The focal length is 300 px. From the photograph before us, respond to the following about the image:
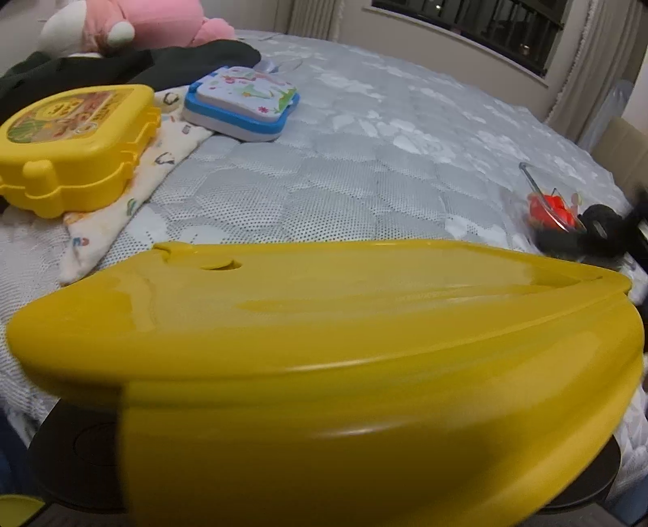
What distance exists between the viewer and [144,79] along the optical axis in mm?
276

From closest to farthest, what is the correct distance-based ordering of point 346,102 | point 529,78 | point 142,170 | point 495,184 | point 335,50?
point 142,170
point 495,184
point 346,102
point 335,50
point 529,78

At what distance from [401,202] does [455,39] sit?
6.886 ft

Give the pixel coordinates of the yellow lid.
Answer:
(324, 345)

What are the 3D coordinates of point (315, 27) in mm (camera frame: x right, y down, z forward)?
(-62, -1589, 1550)

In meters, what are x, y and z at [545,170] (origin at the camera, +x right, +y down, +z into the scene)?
(0.476, -0.207, 0.500)

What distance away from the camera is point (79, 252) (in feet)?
0.466

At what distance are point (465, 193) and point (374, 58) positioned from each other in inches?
34.01

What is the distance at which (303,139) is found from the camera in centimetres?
31.5

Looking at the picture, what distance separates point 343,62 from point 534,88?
1.855 meters

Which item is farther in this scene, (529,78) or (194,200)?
(529,78)

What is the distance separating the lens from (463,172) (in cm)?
34.4

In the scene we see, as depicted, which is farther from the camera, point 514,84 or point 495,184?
point 514,84

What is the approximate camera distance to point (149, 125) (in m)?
0.222

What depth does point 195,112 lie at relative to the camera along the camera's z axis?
0.875 ft

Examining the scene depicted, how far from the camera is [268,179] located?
25.0cm

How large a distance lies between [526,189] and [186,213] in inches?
15.57

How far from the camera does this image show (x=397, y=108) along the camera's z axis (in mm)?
469
